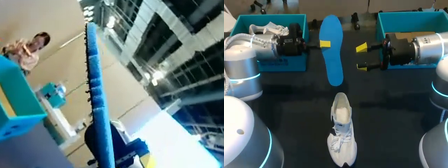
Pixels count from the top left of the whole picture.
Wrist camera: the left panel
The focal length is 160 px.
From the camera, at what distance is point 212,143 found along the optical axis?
5.571 meters

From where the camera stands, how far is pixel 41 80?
2.520 meters

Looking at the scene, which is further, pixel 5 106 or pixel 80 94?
pixel 80 94

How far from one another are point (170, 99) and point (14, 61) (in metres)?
6.666

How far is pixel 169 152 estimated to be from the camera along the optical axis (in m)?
1.608

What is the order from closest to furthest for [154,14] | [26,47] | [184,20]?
[26,47], [184,20], [154,14]

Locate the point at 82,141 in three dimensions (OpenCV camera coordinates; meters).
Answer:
(-0.427, 0.798, 2.160)

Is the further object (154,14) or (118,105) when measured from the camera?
(154,14)

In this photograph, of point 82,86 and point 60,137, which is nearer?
point 60,137

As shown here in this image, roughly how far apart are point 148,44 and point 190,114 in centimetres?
355.0

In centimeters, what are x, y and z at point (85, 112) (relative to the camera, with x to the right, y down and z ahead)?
(-39.6, 41.8, 233.6)

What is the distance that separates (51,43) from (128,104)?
1.697m

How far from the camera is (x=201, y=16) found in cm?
384.3

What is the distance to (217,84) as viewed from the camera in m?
4.691

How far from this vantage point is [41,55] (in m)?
2.648

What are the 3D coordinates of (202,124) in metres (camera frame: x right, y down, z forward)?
(3.861, 1.623, 5.969)

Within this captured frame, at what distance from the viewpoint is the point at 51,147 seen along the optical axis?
2.745 ft

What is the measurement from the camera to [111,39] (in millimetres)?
7510

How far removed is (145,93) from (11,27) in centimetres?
217.9

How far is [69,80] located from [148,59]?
5177mm

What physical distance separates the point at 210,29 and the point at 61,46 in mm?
3664

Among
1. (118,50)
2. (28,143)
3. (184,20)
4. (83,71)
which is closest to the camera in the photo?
(28,143)

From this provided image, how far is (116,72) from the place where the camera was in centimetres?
255.3
